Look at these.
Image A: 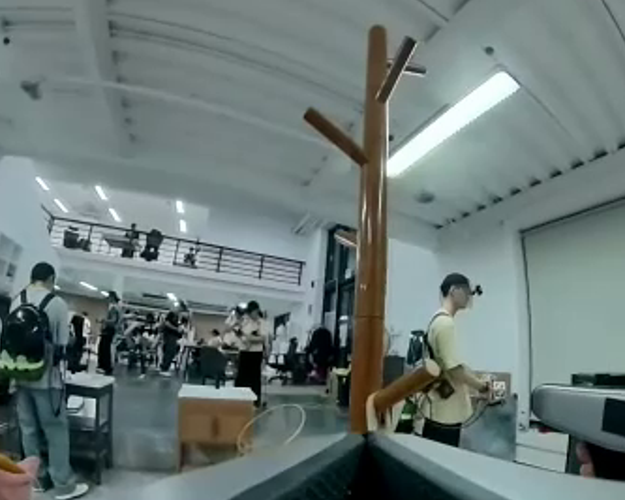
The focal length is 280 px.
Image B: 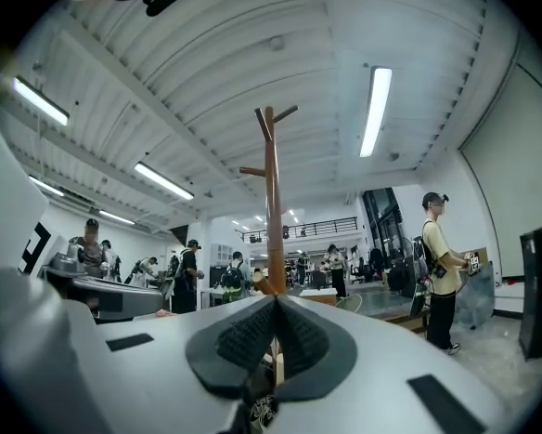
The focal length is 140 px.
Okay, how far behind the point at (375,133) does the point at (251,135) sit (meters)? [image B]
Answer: About 0.58 m.
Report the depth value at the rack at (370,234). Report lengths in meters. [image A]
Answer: Depth: 0.32 m.
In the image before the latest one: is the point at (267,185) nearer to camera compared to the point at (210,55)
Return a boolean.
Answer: false
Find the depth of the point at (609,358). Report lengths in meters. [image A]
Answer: It's 1.77 m away.
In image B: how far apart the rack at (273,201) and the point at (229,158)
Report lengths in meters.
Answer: ~2.45 m
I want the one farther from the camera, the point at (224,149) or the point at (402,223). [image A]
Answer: The more distant is the point at (402,223).
